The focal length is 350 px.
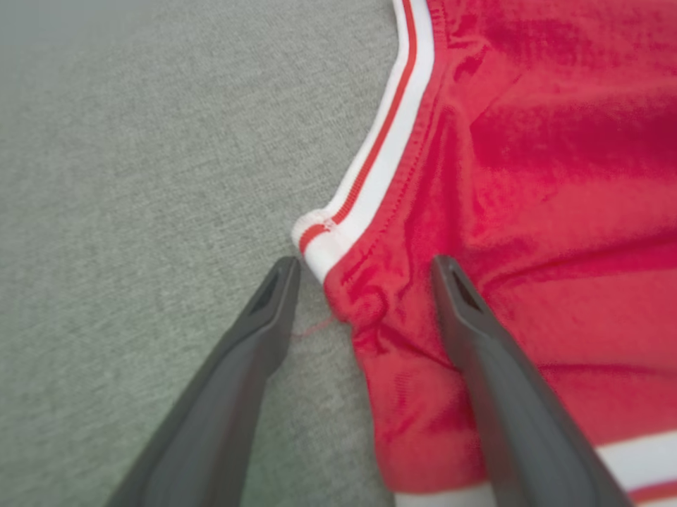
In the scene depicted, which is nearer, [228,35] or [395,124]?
[395,124]

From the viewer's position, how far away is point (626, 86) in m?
0.105

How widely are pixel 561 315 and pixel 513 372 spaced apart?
0.106 ft

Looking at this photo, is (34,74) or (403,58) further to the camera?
(34,74)

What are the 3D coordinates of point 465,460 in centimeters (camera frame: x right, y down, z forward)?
(2.8, 4.6, 7.4)

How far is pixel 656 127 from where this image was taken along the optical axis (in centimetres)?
9.7

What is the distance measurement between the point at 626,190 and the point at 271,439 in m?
0.123

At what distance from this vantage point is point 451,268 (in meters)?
0.092

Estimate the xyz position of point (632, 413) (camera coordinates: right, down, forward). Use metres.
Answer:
(0.070, 0.038, 0.074)

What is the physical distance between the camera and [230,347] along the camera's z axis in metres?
0.075

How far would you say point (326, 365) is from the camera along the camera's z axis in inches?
3.60

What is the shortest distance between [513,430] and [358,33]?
0.533ft

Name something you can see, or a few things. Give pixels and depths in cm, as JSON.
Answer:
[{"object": "red cloth", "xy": [630, 177], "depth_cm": 9.8}]

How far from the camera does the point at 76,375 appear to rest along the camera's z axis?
3.90 inches

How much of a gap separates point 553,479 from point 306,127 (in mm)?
121

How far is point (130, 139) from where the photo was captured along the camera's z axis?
0.454ft

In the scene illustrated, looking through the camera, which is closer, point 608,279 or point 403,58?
point 608,279

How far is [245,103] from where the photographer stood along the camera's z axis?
13.9 centimetres
